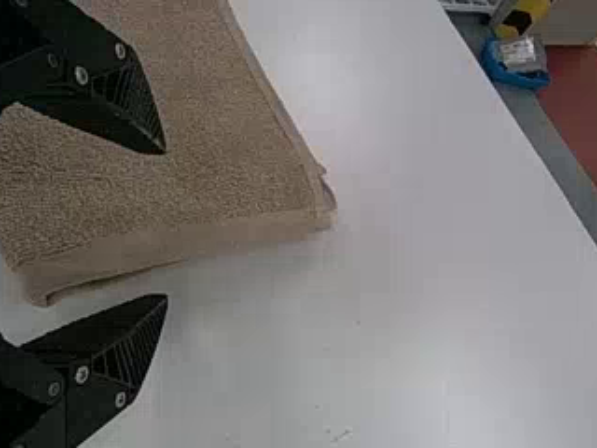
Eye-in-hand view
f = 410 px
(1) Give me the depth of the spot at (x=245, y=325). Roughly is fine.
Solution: The spot at (x=245, y=325) sits about 22 centimeters away.
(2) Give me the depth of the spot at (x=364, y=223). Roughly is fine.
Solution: The spot at (x=364, y=223) sits about 27 centimeters away.
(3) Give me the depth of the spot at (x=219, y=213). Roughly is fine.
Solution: The spot at (x=219, y=213) sits about 23 centimeters away.
